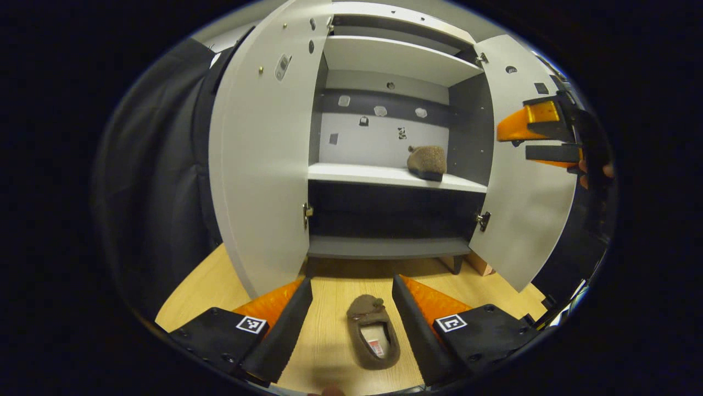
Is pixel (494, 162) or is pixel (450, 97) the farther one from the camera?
Pixel (450, 97)

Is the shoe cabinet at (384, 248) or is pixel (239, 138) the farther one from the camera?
The shoe cabinet at (384, 248)

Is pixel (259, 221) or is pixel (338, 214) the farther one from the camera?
Pixel (338, 214)

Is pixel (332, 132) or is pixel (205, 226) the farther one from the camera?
Pixel (205, 226)

